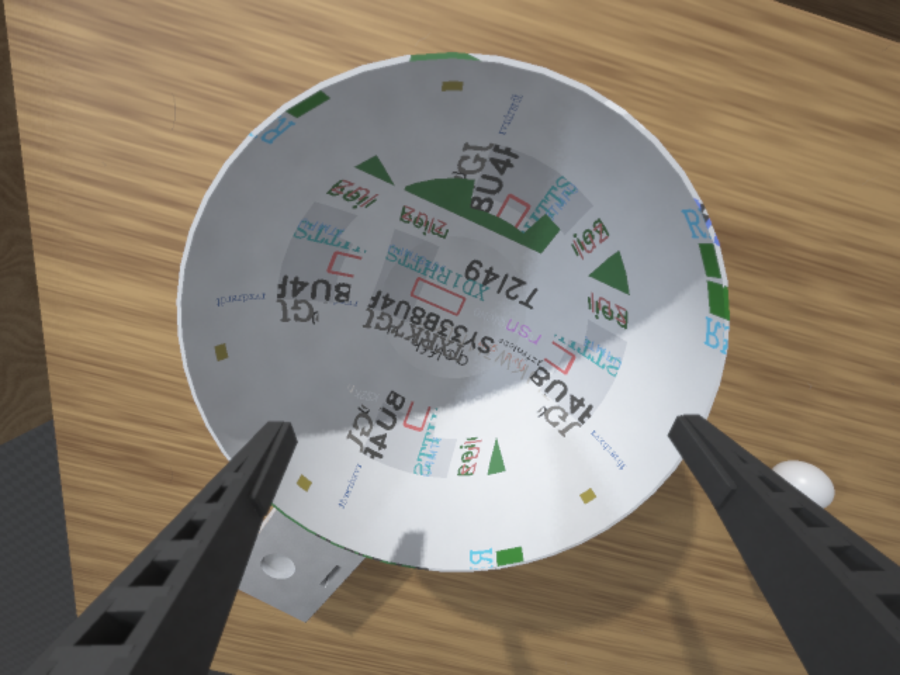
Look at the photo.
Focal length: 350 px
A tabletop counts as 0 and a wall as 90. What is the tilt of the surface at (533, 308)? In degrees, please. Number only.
39
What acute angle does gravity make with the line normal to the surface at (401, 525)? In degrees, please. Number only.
79
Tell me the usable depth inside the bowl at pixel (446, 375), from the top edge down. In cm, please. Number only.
8.1
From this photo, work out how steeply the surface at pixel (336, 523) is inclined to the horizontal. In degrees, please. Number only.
87
